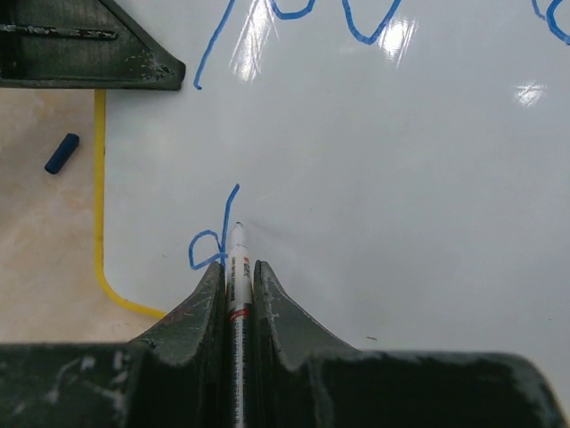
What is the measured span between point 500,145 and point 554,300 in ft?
0.276

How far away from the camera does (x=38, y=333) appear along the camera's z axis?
25.3cm

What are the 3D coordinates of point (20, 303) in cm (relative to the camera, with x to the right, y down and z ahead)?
(-19.2, 6.5, 26.3)

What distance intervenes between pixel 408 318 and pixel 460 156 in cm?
9.0

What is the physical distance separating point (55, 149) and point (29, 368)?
372mm

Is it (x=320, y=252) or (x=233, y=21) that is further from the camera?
(x=320, y=252)

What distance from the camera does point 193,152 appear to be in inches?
7.90

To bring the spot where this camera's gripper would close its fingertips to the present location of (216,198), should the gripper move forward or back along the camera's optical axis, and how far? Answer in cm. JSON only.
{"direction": "forward", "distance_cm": 6.0}

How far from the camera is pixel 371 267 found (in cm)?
20.7

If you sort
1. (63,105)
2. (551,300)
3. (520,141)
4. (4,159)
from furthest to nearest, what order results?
(63,105), (4,159), (551,300), (520,141)

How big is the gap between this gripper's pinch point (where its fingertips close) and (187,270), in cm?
9.0

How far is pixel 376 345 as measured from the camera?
0.222 metres

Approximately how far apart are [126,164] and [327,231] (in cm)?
11.7

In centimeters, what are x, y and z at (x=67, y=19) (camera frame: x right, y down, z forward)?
(-9.5, -8.5, 16.1)

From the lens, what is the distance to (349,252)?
0.207 m

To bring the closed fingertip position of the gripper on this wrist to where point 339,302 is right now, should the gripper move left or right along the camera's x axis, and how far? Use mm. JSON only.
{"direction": "right", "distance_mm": 46}

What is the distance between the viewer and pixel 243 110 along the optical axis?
0.619 ft

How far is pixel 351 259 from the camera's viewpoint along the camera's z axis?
20.8cm

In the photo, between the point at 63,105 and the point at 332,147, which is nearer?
the point at 332,147

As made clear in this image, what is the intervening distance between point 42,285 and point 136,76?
18.7 centimetres

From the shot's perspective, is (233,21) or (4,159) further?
(4,159)

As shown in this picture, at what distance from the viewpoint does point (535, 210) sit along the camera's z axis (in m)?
0.184

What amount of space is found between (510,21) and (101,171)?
20.8cm

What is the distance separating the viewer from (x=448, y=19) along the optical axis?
16.1cm

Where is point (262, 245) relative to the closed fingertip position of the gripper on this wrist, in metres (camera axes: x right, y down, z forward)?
(0.003, -0.004, 0.065)

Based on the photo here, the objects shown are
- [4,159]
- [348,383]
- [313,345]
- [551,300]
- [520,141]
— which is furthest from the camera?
[4,159]

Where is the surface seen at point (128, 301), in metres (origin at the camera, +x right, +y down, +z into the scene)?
(-0.101, 0.057, 0.241)
